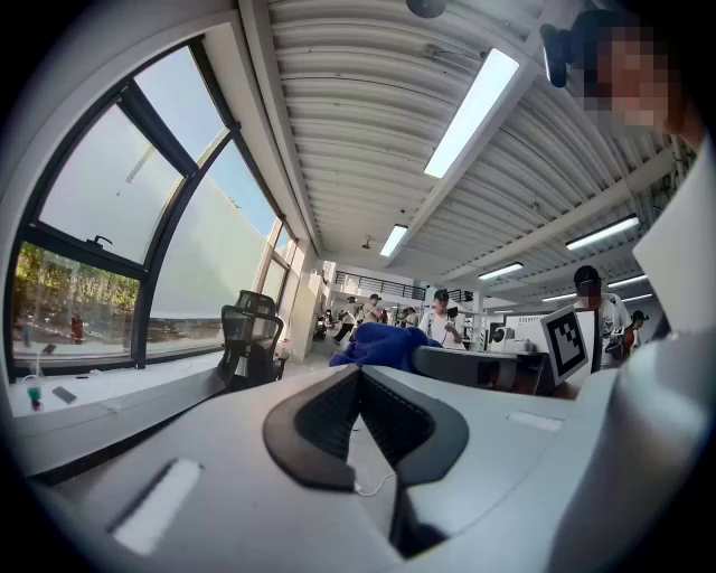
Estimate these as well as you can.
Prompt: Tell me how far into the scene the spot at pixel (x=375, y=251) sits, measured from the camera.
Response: 4.28 m

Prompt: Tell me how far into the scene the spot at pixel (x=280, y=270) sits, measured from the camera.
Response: 3.13 m

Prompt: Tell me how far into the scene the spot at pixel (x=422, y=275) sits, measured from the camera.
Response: 4.48 m

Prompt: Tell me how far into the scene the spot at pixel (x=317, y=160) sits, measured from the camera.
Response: 1.85 m

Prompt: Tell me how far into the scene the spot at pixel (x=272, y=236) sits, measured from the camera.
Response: 2.57 m

